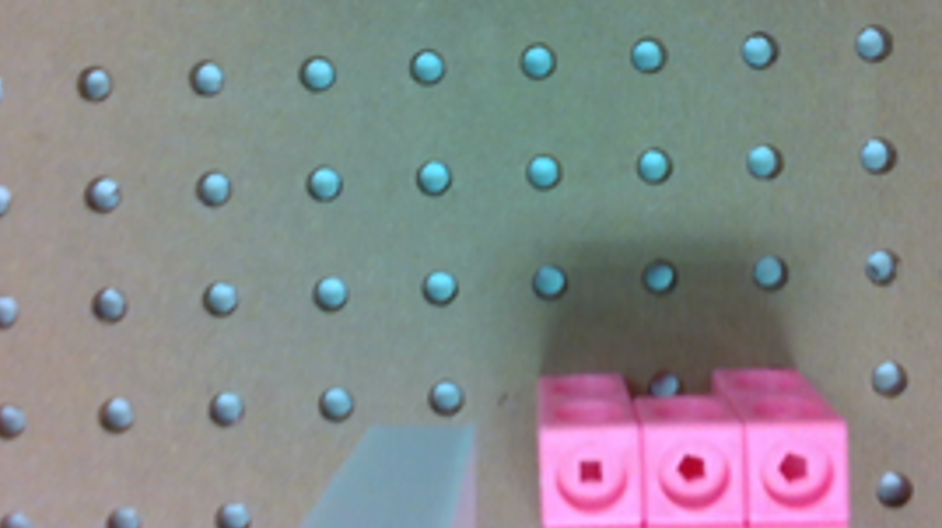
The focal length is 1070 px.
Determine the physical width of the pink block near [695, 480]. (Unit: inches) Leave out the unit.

0.7

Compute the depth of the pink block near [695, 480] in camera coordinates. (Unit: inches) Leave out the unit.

8.3

